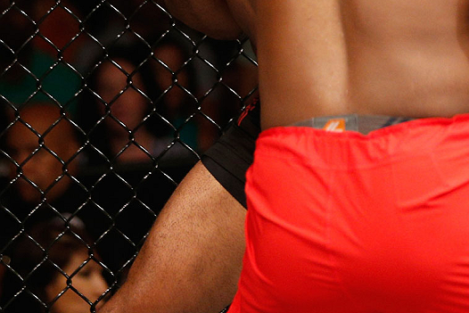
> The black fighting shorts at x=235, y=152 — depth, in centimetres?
Its depth is about 206.0 centimetres.
